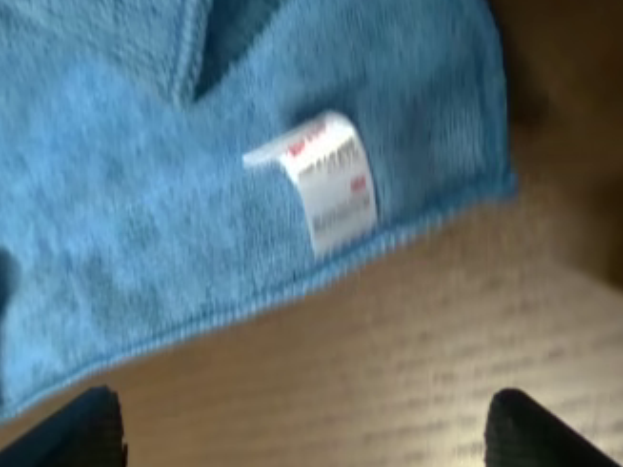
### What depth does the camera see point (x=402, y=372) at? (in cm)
Roughly 14.2cm.

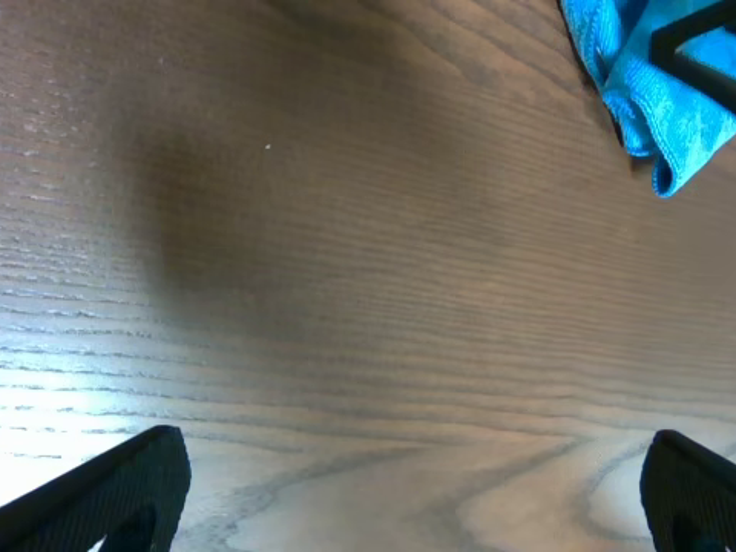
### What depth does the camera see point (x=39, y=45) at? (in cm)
Roughly 17.7cm.

